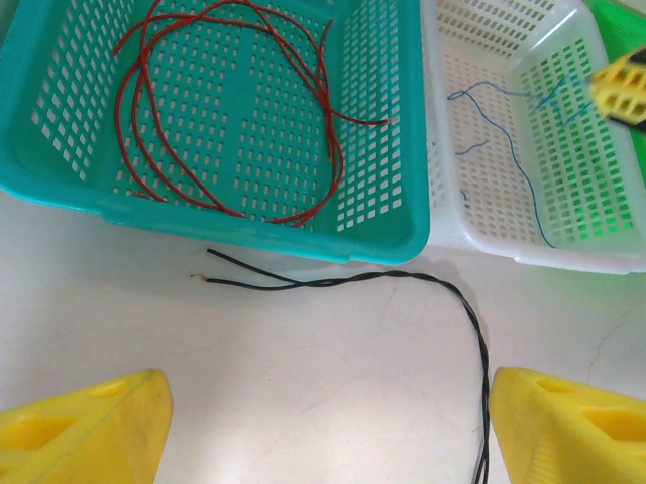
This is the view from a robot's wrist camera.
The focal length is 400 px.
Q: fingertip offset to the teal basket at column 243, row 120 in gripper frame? left: 3.0 inches, up: 0.6 inches and forward: 12.1 inches
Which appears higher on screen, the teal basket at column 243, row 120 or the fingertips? the teal basket at column 243, row 120
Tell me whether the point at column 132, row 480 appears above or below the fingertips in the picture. below
